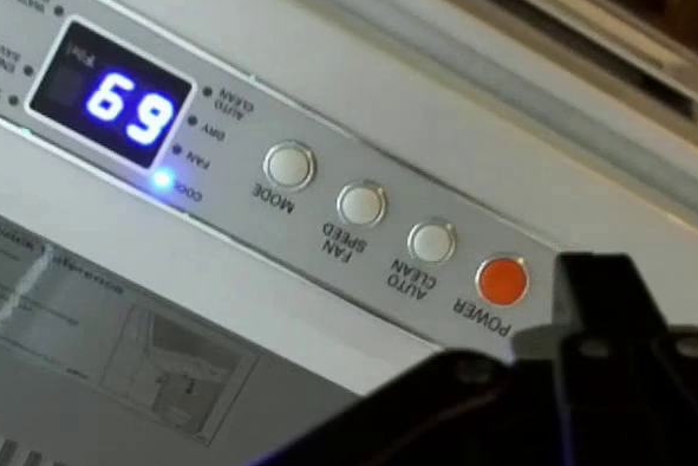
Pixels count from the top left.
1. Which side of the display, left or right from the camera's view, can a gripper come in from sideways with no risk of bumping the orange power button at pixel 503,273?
left
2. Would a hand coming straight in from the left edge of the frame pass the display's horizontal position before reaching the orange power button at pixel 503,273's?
yes
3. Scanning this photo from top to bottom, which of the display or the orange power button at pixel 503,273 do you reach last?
the orange power button
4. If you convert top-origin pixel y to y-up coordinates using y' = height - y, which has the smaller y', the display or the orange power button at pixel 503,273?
the orange power button
